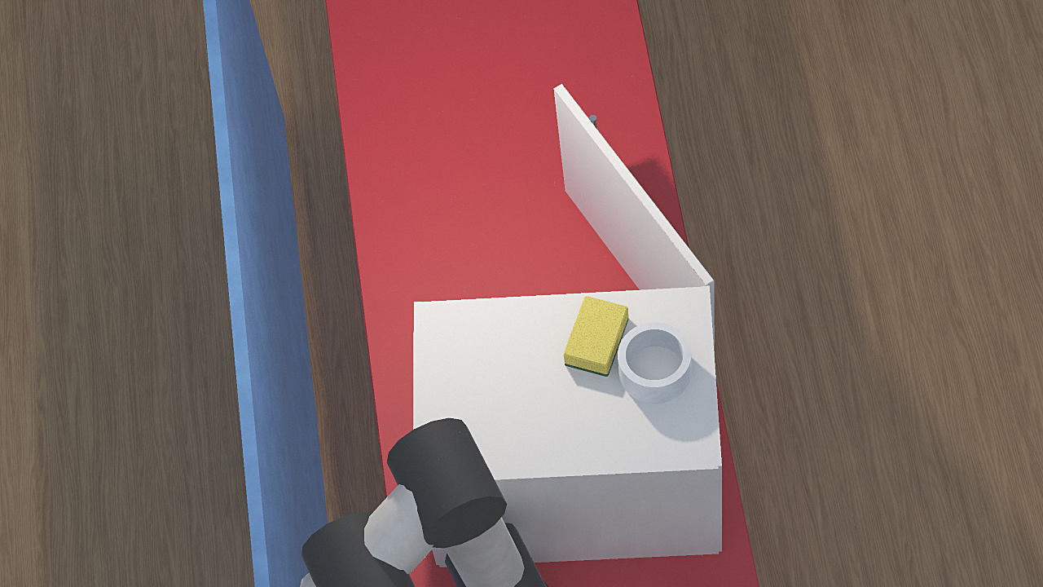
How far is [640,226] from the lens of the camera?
3250mm

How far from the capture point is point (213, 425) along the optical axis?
415.6 centimetres

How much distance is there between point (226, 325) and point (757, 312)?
985 millimetres

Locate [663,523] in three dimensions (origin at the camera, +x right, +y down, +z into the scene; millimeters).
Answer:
(194, 314, 3124)

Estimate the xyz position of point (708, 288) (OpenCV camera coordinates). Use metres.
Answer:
(0.254, -0.007, 3.108)

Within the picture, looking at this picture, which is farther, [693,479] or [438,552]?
[438,552]

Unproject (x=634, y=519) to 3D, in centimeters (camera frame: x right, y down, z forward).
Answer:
(15.4, 30.8, 311.2)

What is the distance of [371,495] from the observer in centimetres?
406.4

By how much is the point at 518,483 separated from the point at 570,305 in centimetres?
26.7

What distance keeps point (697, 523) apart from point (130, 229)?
1.654 meters

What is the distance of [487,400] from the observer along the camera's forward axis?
305.0 cm

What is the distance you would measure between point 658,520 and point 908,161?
1434mm

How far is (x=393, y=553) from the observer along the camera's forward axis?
106.96 inches

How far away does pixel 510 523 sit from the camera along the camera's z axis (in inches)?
122.59

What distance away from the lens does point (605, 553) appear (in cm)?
321.1

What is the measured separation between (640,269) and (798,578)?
818mm

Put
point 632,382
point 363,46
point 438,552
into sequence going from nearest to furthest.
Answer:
1. point 632,382
2. point 438,552
3. point 363,46

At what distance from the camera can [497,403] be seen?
3047mm

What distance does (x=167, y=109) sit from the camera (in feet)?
14.794

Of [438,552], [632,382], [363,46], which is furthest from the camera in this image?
[363,46]

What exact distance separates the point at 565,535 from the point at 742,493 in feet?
3.011

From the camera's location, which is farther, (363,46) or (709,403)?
(363,46)
